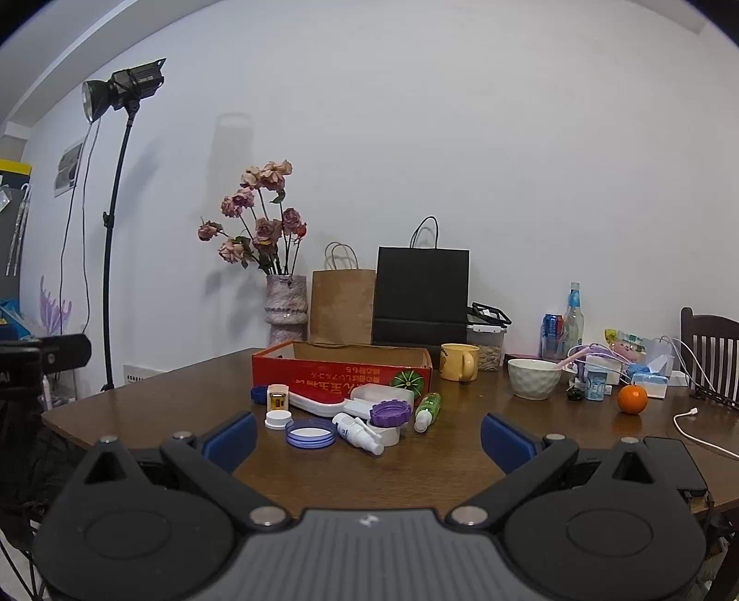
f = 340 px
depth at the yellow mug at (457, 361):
78 centimeters
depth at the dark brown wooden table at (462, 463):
38 centimeters
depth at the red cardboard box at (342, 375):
60 centimeters
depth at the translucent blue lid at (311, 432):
43 centimeters
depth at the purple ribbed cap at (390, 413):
43 centimeters
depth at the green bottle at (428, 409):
50 centimeters
